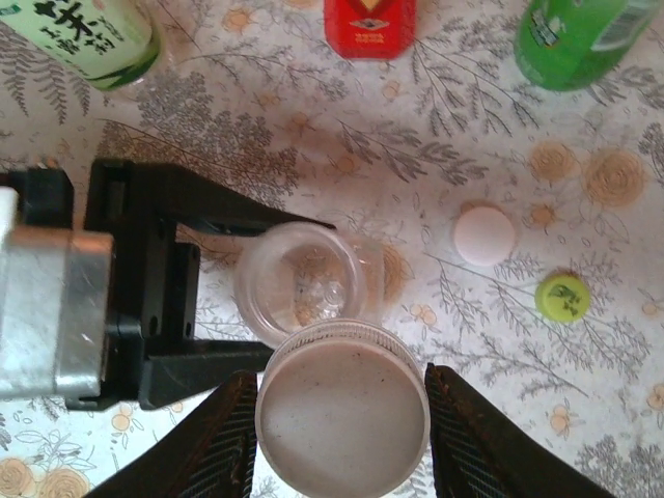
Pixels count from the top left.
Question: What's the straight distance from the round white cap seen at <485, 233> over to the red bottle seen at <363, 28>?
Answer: ~6 inches.

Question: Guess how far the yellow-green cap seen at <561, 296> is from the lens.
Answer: ~10 inches.

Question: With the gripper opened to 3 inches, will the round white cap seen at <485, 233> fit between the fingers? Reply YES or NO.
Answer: YES.

